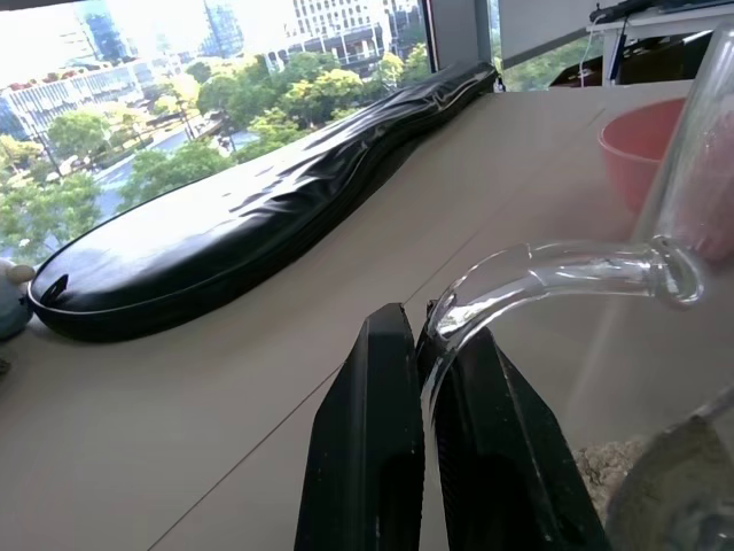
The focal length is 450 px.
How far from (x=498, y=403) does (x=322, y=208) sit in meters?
0.338

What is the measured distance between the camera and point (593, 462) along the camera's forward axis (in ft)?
0.453

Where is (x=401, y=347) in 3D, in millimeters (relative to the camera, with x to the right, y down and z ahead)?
(6, 12, 75)

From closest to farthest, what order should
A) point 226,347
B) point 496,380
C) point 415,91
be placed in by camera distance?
point 496,380 < point 226,347 < point 415,91

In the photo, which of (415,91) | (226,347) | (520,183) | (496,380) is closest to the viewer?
(496,380)

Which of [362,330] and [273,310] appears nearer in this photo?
[362,330]

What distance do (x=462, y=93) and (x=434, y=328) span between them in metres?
0.630

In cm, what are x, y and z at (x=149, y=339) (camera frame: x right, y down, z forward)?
(-15.6, 4.5, 32.0)

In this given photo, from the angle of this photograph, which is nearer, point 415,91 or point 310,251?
point 310,251

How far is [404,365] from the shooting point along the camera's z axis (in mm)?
71

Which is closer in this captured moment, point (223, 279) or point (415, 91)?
point (223, 279)

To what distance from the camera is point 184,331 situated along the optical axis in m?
0.319

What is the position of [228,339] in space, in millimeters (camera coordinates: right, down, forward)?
(-92, 42, 298)

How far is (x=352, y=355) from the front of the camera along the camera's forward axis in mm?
77

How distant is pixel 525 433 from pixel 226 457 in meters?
0.186

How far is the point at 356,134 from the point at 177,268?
245 millimetres

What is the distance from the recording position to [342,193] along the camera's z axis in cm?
41.5

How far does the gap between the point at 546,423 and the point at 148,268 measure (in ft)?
1.109

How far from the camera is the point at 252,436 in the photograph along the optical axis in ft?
0.719

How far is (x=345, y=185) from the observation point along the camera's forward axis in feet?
1.381

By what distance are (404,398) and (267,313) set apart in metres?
0.261

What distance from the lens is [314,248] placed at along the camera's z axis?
1.265ft

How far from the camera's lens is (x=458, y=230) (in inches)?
13.98
